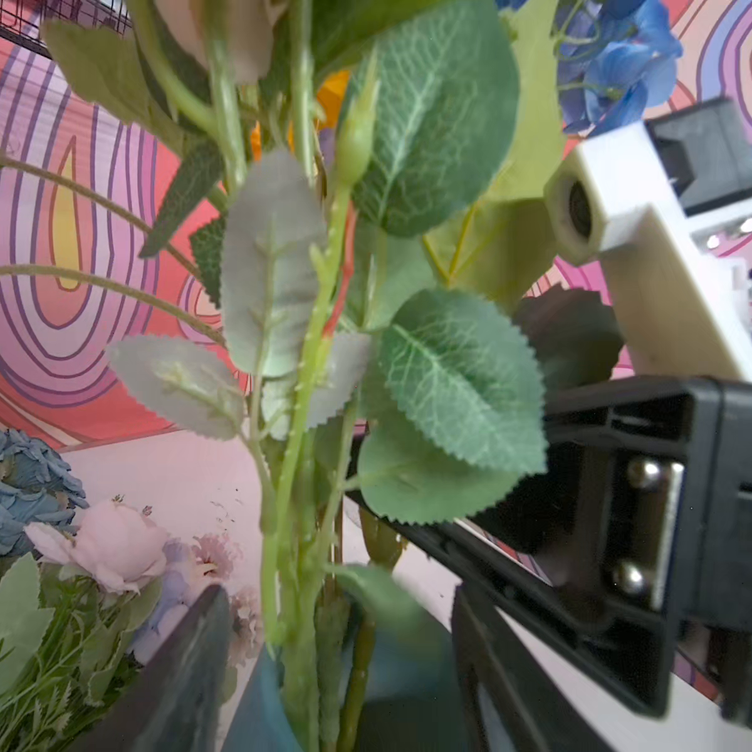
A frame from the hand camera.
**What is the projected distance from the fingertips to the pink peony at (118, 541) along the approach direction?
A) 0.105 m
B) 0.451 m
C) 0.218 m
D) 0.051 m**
A

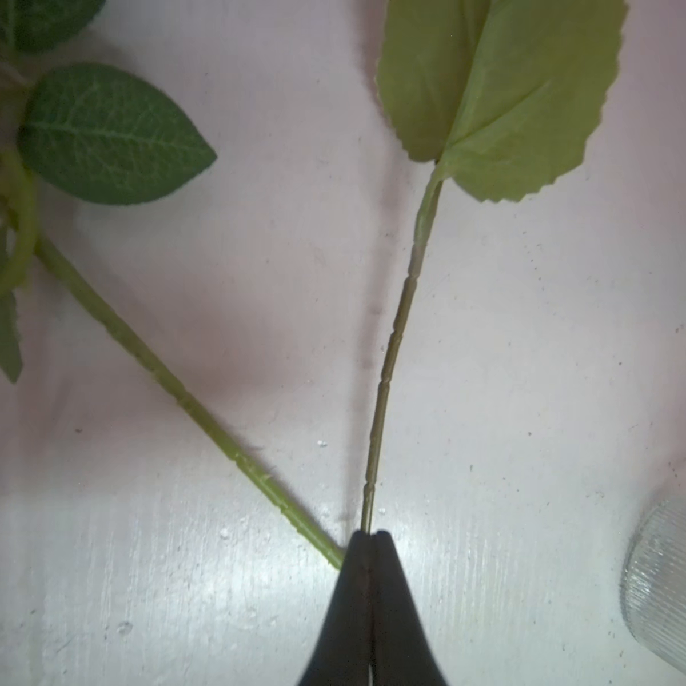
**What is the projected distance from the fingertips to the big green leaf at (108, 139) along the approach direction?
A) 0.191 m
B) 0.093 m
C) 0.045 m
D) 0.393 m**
C

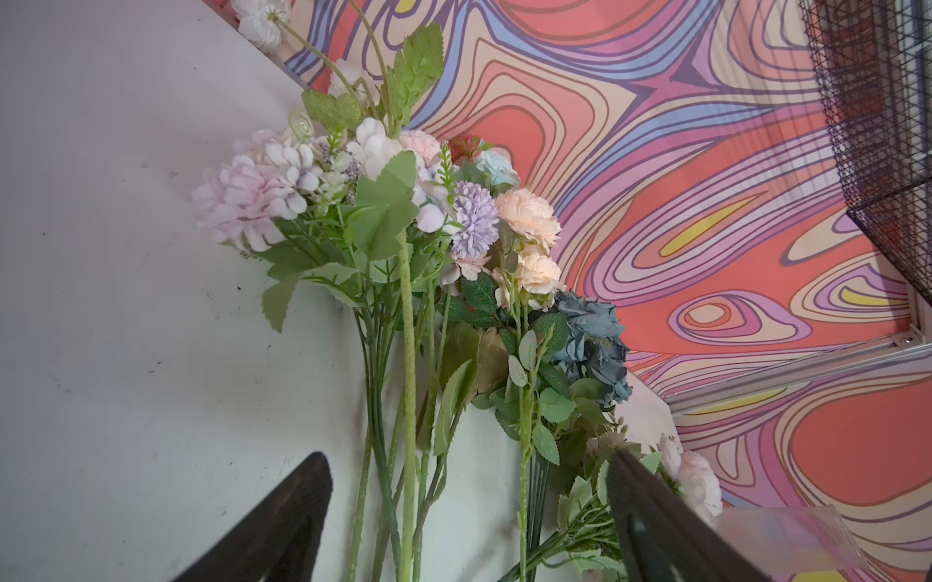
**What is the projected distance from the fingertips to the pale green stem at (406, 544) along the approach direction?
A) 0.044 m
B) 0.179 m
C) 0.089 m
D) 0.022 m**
A

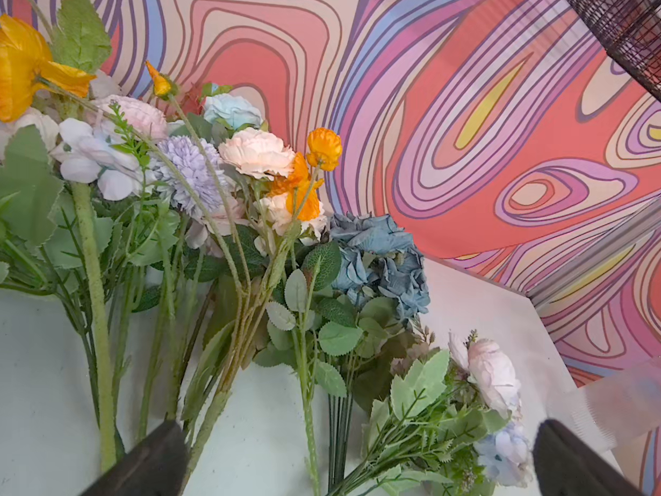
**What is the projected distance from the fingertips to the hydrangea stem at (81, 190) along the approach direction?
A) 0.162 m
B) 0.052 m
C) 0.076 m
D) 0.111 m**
A

